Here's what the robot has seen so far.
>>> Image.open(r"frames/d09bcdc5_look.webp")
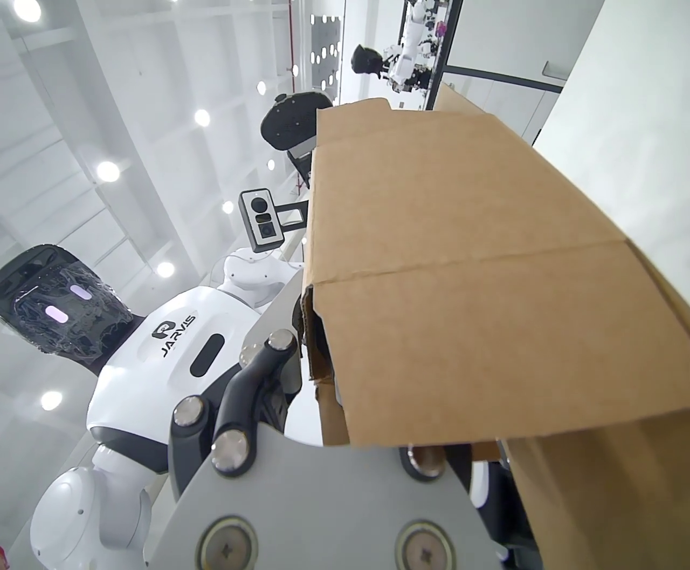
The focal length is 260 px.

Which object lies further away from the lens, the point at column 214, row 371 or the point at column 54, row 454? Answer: point at column 54, row 454
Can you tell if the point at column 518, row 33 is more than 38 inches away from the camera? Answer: no
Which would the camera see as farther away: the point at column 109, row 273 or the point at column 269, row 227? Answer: point at column 109, row 273
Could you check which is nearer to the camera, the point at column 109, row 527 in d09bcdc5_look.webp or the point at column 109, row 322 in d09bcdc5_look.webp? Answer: point at column 109, row 527 in d09bcdc5_look.webp
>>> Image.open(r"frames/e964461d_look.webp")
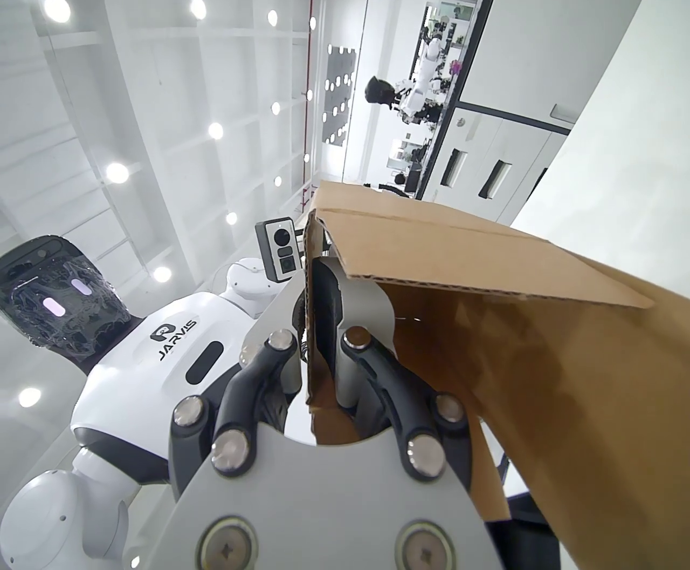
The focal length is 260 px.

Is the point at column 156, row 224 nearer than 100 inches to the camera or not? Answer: no
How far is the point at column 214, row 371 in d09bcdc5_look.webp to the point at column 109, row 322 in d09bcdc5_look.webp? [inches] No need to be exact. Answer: 9
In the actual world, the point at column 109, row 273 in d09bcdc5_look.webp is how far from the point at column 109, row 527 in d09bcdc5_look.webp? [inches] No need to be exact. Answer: 130
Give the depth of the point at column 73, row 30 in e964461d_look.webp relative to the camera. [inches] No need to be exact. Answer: 79
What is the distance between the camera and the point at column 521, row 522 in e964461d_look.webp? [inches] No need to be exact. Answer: 22
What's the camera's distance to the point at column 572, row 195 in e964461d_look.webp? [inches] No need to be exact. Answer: 15
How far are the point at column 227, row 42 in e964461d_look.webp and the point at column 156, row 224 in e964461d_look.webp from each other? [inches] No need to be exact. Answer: 112
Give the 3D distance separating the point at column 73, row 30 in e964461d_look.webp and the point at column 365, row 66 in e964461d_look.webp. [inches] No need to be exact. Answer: 226
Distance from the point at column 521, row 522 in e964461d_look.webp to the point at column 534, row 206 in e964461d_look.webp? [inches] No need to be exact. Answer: 29
